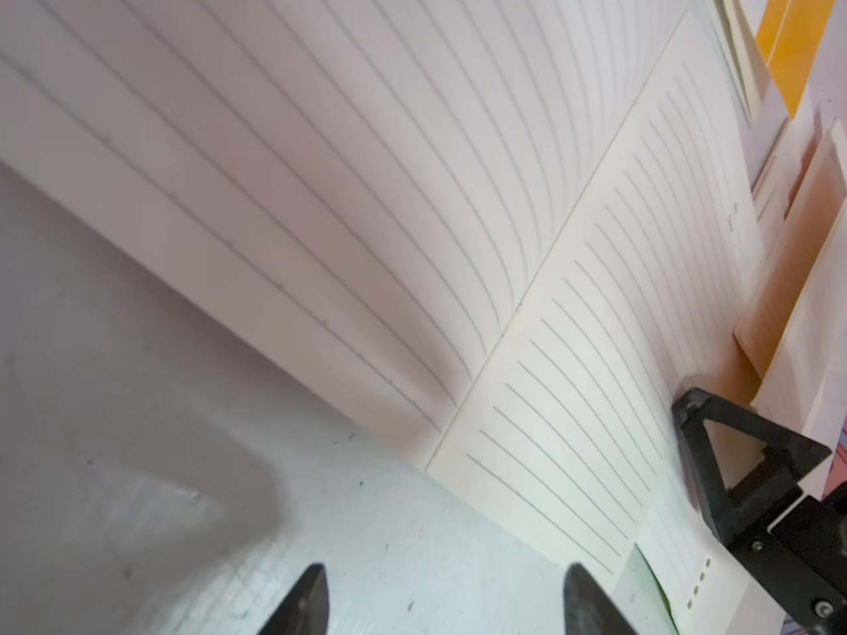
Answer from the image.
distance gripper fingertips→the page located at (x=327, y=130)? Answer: 3.7 inches
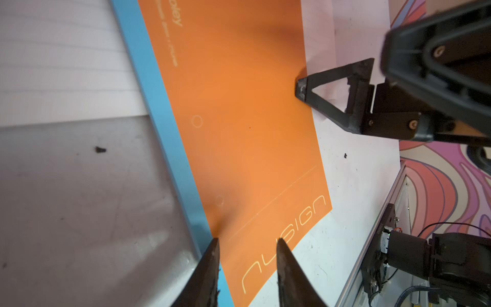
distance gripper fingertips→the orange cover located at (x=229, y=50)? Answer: 4.5 inches
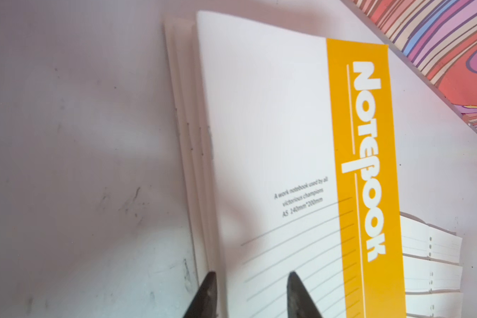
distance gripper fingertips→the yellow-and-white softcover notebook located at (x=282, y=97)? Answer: 3.3 inches
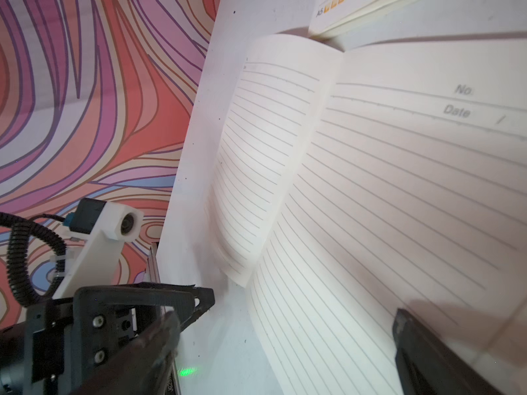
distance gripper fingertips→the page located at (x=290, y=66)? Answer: 7.7 inches
